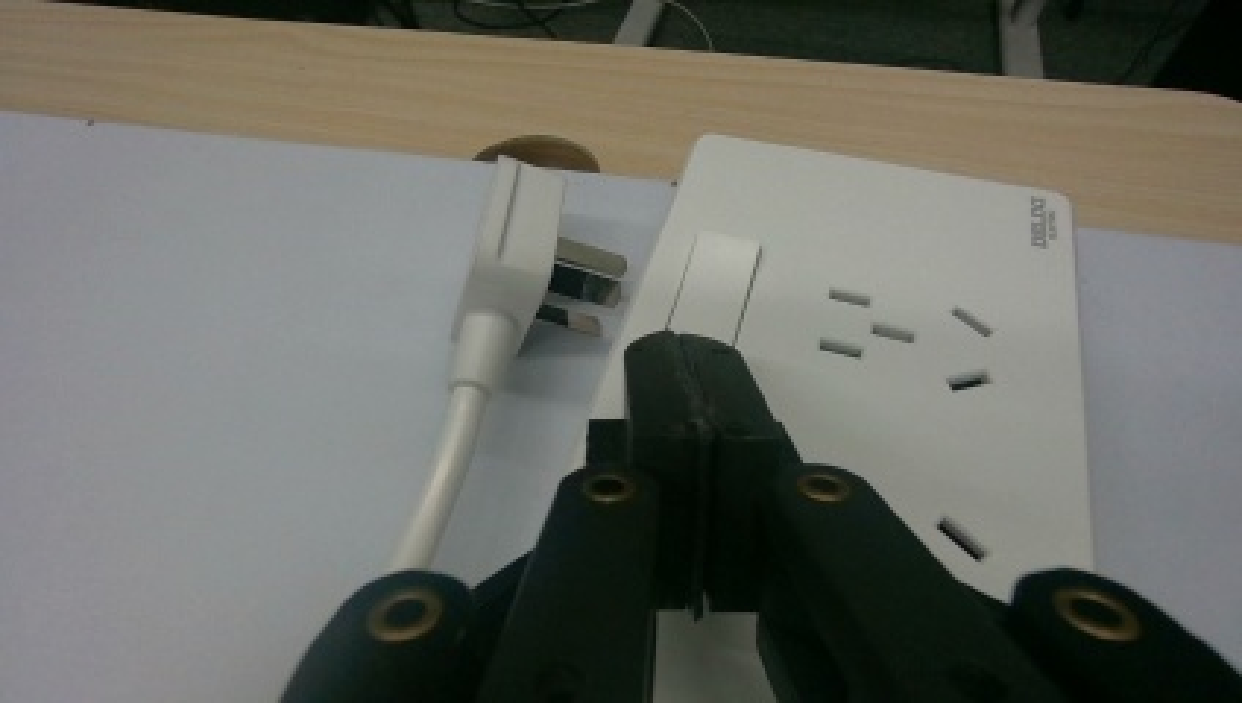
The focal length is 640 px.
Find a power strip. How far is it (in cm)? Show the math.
Location: (877, 273)
Opposite edges: (656, 251), (1082, 417)
Size in the image = √((1082 - 656)² + (417 - 251)²) = 457 px
Real size ≈ 8.5 cm
Distance = focal length · real size / size in the image = 640 · 8.5 / 457 = 11.9 cm
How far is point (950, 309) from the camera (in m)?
0.126
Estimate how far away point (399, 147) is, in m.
0.234
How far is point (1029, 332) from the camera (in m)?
0.122
